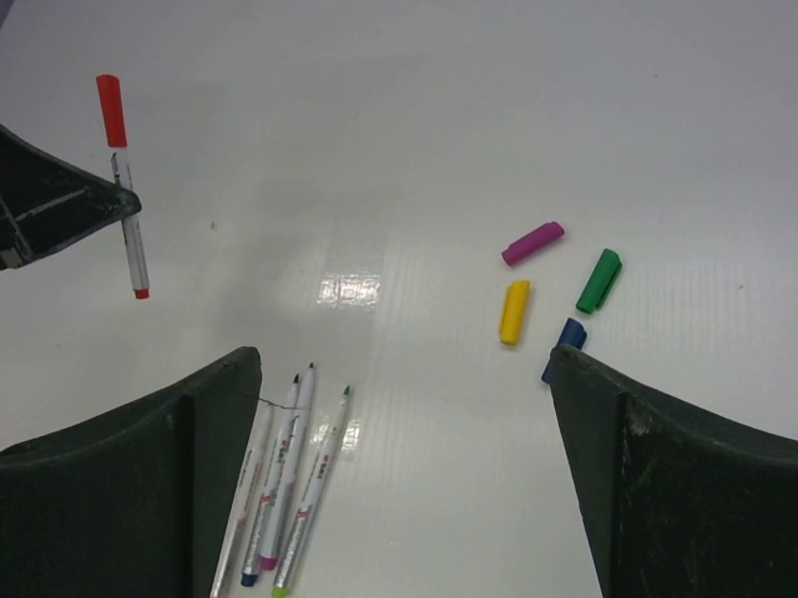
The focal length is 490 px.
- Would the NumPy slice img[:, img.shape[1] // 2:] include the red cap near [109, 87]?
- No.
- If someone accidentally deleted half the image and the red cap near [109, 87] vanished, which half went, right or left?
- Left.
